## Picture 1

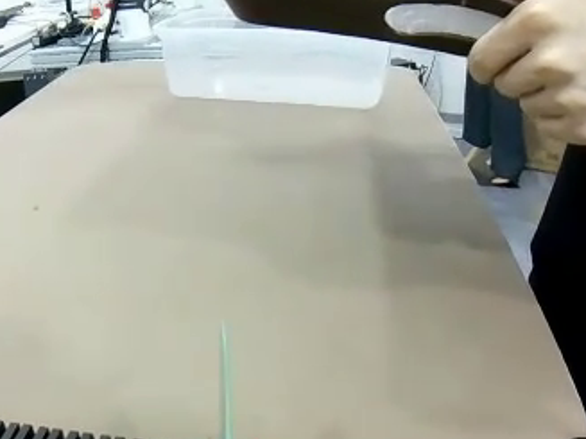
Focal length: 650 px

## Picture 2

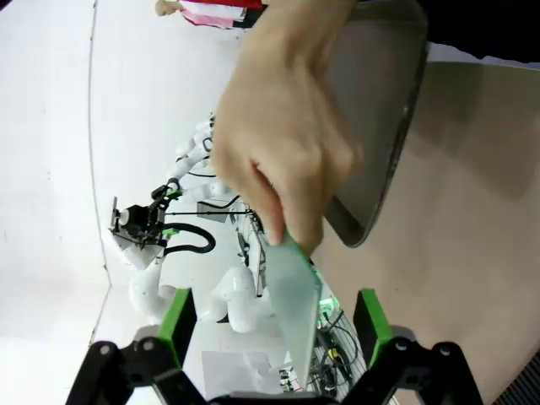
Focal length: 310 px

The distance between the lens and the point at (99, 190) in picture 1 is 58.7 cm.
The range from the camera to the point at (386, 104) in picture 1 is 86.6 cm.
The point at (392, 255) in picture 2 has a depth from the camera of 54.2 cm.
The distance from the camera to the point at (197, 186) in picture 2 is 205.8 cm.
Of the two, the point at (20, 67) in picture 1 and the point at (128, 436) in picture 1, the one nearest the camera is the point at (128, 436) in picture 1.
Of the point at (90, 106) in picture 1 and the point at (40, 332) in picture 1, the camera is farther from the point at (90, 106) in picture 1.
